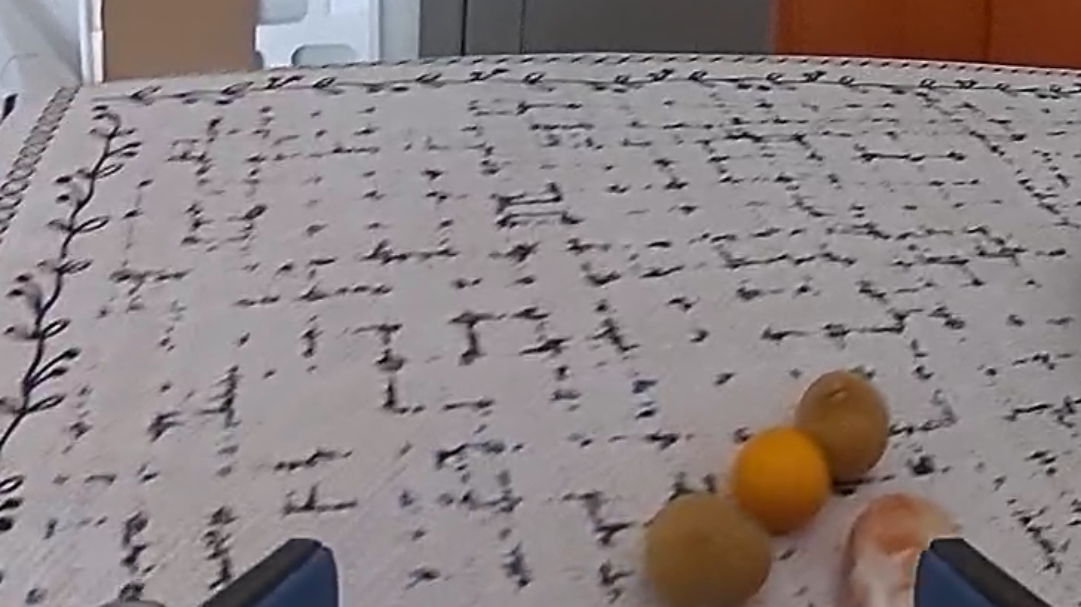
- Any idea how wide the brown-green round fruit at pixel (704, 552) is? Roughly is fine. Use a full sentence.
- Side to side, the width of the brown-green round fruit at pixel (704, 552) is about 0.03 m.
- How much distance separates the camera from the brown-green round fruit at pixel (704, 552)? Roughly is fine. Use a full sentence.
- From where the picture was taken, the brown-green round fruit at pixel (704, 552) is about 0.23 m away.
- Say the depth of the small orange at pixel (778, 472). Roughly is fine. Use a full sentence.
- In camera coordinates, the small orange at pixel (778, 472) has a depth of 0.26 m.
